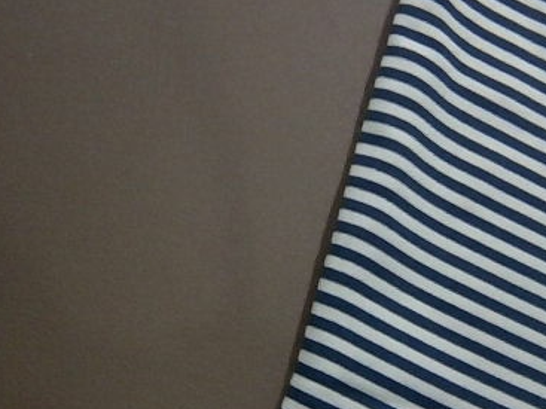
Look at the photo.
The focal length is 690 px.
In this image, is the spot at pixel 180,345 over 10 cm away from the camera? Reply YES or NO. Answer: YES
Tell me which of the spot at pixel 76,265 and the spot at pixel 534,229 is more distant from the lens. Answer: the spot at pixel 534,229
Estimate, in the real 3D scene, the distance from the spot at pixel 310,397 to the spot at pixel 534,207. Answer: 8.3 cm
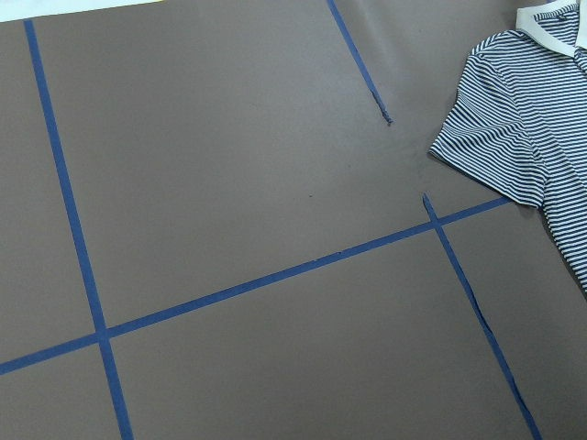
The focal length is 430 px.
In this image, is the spot at pixel 112,283 over 70 cm away from the camera? Reply YES or NO. Answer: NO
Tell me which of the spot at pixel 73,316 and the spot at pixel 344,267 is more distant from the lens. Answer: the spot at pixel 344,267
Estimate, in the real 3D scene, the distance from the spot at pixel 344,267 to the spot at pixel 109,73. Answer: 36.7 cm
